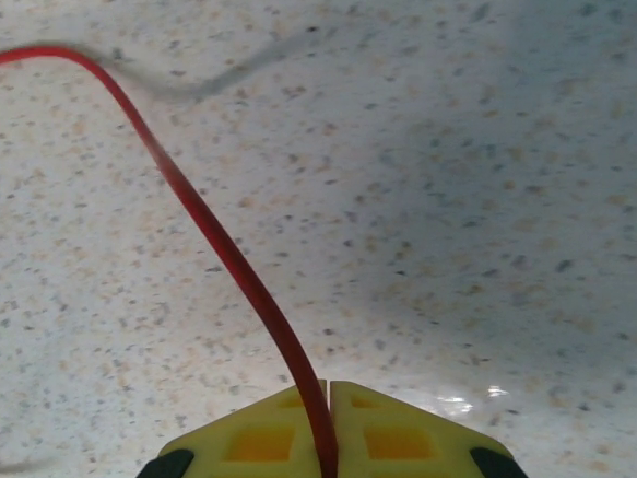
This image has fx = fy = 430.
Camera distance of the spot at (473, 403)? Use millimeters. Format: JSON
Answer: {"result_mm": 107}
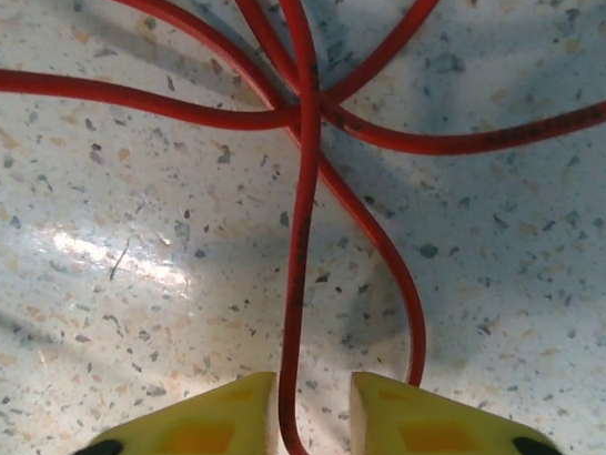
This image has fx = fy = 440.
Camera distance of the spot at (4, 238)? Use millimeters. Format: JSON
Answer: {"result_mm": 88}
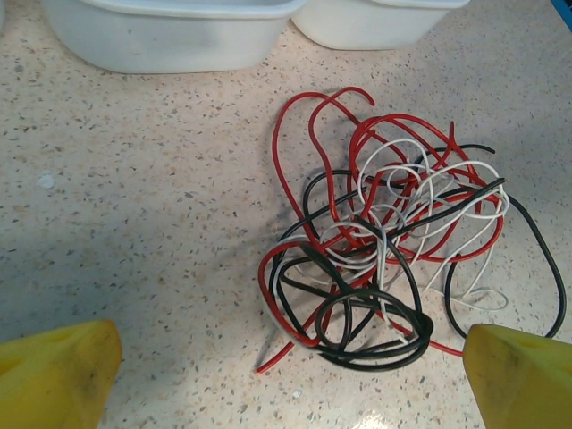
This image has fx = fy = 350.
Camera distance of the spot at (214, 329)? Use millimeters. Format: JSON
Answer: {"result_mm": 185}
